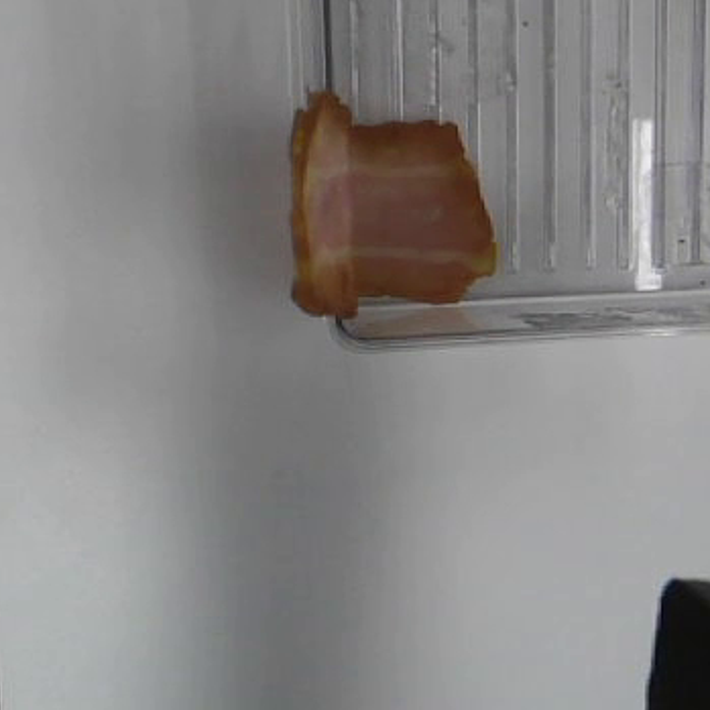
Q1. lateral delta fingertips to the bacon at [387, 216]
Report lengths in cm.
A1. right: 2.1 centimetres

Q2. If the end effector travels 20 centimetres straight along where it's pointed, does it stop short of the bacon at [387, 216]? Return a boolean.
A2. false

